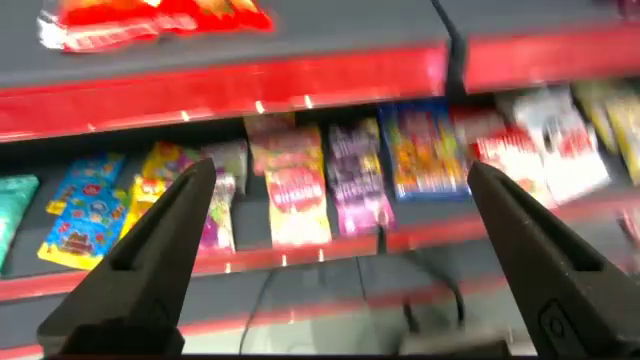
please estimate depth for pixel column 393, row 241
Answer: 25.0 in
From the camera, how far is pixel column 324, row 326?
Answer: 38.0 in
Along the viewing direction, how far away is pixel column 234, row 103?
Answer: 10.7 in
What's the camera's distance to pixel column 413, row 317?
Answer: 38.9 in
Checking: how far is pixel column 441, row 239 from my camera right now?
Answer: 25.9 in
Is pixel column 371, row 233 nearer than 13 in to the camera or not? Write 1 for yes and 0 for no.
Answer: 0
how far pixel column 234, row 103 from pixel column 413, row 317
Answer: 36.3 in
